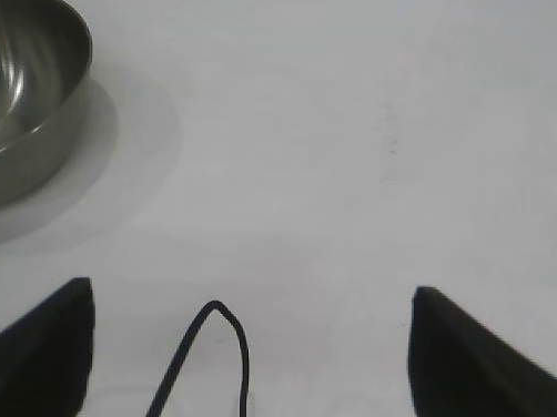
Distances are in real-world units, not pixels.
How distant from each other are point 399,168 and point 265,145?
105 millimetres

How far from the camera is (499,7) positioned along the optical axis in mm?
563

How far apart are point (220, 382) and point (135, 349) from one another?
0.181 feet

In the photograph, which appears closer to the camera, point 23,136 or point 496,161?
point 23,136

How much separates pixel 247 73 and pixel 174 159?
0.386ft

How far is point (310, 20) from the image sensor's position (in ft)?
1.820

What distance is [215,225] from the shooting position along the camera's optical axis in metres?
0.402

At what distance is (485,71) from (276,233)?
25.2cm

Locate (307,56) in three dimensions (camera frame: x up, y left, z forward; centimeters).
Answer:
(14.1, -2.7, 52.0)

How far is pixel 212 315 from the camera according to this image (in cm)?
36.0

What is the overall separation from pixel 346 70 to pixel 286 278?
0.724ft

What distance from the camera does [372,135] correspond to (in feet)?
1.494

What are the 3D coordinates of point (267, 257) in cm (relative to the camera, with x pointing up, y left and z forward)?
(-3.3, 0.7, 38.6)

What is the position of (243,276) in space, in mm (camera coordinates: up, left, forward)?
(-45, 23, 377)

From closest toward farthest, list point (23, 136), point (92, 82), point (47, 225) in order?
1. point (23, 136)
2. point (47, 225)
3. point (92, 82)

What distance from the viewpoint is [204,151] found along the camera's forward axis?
0.445m

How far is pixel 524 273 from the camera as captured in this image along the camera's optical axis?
37.9cm

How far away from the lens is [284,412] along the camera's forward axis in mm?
325

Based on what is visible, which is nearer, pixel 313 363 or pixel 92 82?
pixel 313 363

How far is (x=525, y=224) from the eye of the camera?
403 millimetres

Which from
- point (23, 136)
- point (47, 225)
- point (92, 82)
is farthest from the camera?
point (92, 82)

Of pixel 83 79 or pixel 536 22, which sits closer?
pixel 83 79

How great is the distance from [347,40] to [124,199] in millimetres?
262
